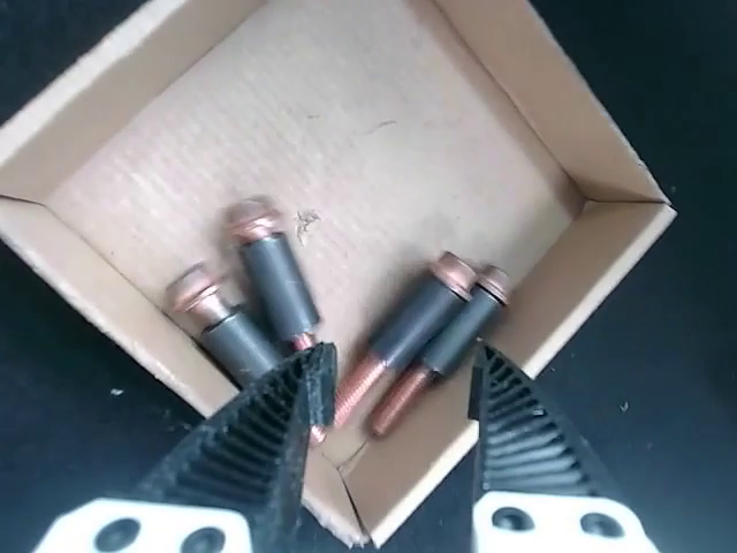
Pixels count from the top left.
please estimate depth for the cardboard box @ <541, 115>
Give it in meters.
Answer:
About 0.196 meters from the camera.
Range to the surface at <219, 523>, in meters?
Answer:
Close to 0.074 meters.
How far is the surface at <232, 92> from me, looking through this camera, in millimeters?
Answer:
Maybe 177 millimeters.
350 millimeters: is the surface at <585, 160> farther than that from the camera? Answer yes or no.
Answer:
no
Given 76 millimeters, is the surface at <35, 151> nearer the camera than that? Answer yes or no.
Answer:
no
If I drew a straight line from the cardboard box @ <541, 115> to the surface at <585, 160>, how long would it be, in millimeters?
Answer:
About 24 millimeters.
